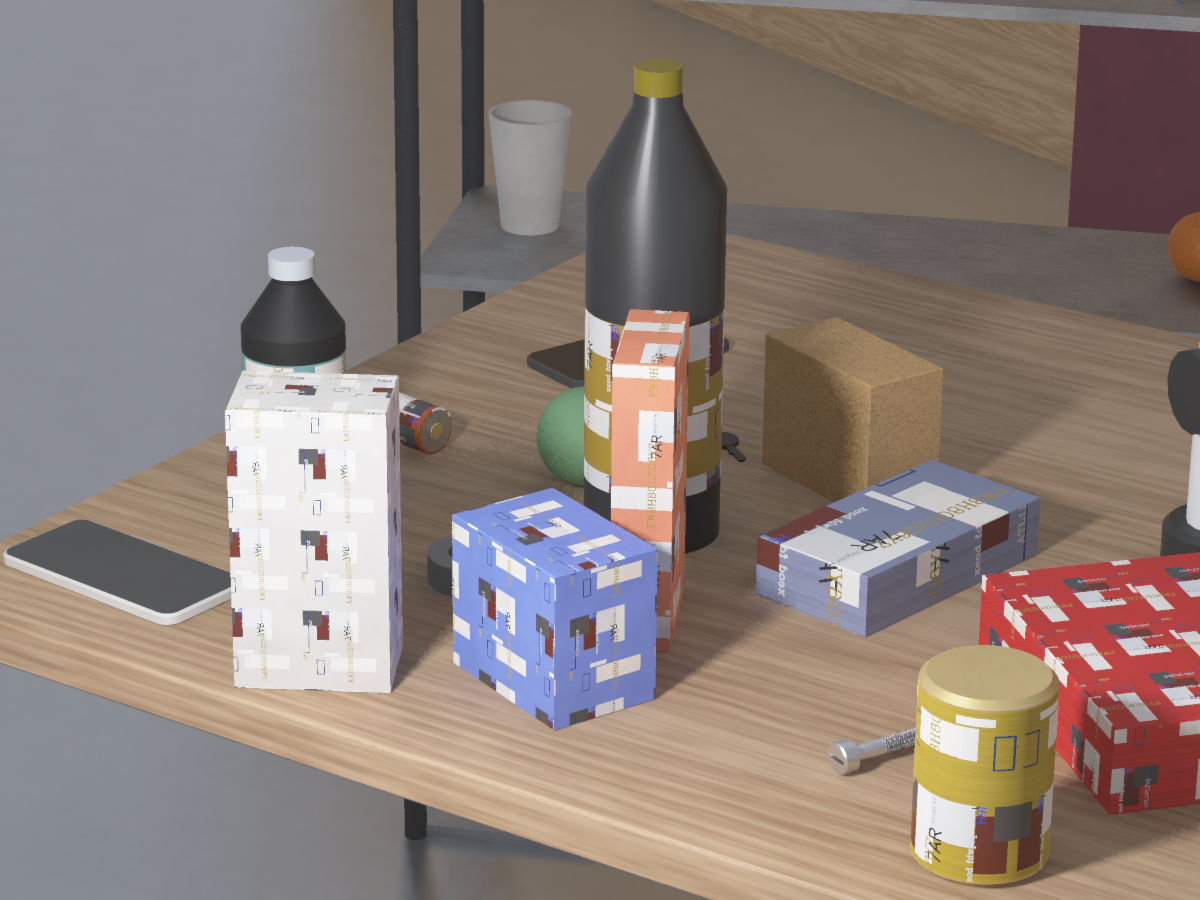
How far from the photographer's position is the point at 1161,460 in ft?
7.969

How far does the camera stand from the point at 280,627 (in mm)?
2081

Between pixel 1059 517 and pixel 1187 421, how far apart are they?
15.5 cm

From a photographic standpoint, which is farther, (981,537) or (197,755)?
(197,755)

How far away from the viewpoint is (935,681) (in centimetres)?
186.8

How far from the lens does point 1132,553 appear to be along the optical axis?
7.504ft

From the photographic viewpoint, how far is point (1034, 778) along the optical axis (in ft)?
6.134

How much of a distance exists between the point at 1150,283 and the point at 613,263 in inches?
44.79

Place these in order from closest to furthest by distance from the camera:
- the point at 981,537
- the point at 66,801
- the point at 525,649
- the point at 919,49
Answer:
the point at 525,649
the point at 981,537
the point at 66,801
the point at 919,49

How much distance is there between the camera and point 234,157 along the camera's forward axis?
5.403 m

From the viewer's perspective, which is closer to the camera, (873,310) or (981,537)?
(981,537)

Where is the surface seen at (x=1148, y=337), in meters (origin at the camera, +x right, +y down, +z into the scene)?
(0.405, -0.083, 2.645)

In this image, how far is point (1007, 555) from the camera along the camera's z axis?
225.8 centimetres

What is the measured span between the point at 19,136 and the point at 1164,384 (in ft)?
10.606

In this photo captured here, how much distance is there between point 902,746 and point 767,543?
0.225 m

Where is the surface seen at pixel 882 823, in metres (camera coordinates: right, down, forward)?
(0.154, 0.204, 1.954)

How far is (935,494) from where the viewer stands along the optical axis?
2.270 metres
